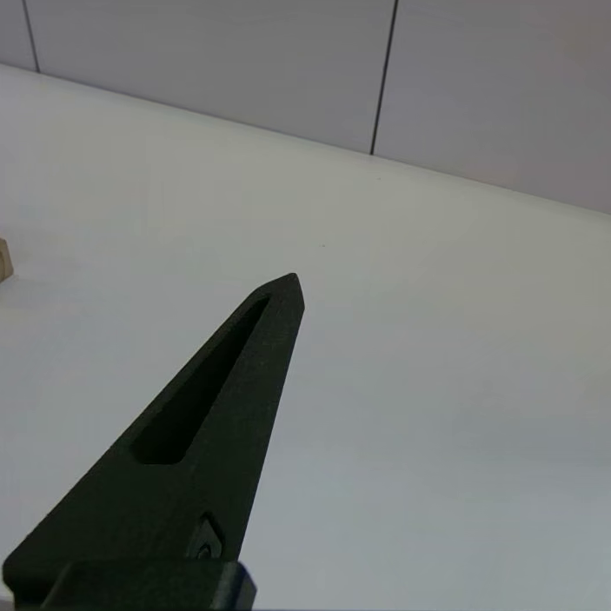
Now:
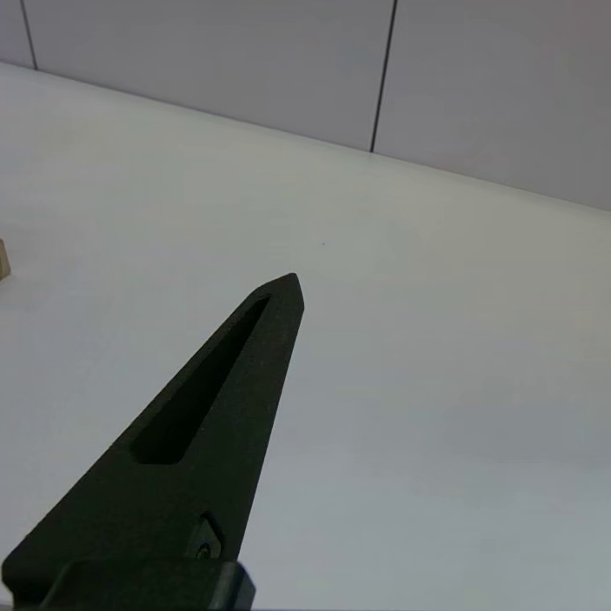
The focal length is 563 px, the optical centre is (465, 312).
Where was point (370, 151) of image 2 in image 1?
[371, 154]
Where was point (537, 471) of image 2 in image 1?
[536, 471]
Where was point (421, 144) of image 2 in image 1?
[420, 147]
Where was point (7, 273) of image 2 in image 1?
[10, 273]
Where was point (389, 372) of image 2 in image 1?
[389, 373]
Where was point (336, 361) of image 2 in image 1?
[336, 362]
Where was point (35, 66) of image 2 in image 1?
[37, 69]
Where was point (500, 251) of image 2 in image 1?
[499, 253]
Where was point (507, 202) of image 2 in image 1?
[506, 204]
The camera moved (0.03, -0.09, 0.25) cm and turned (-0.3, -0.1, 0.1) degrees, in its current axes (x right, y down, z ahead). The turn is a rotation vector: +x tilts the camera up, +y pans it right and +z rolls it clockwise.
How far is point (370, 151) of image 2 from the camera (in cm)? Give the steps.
Same point in image 1: (371, 154)
Lens distortion: small
Without the rotation = (371, 154) rotated by (0.3, 0.1, -0.1) degrees = (372, 151)
Parallax in x = 372 − 370 = 2 px, too small to triangulate
Depth by eye ≈ 64.5 cm
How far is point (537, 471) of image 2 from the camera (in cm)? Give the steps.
Same point in image 1: (536, 471)
Lens distortion: small
Without the rotation = (536, 471) rotated by (0.3, 0.1, -0.1) degrees = (537, 468)
Parallax in y = 468 − 471 = -3 px, too small to triangulate
Depth by eye ≈ 33.8 cm
